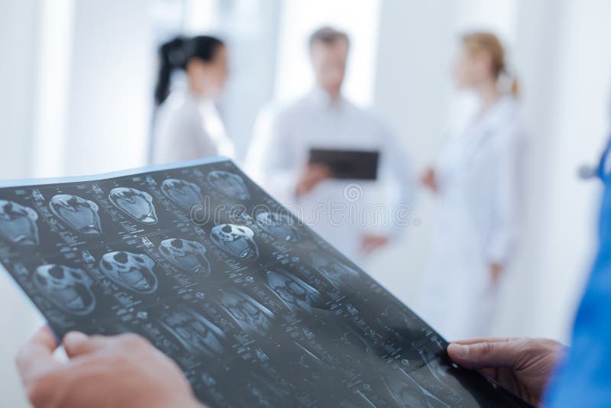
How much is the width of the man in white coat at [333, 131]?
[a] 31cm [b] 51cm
b
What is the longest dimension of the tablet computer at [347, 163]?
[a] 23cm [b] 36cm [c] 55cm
a
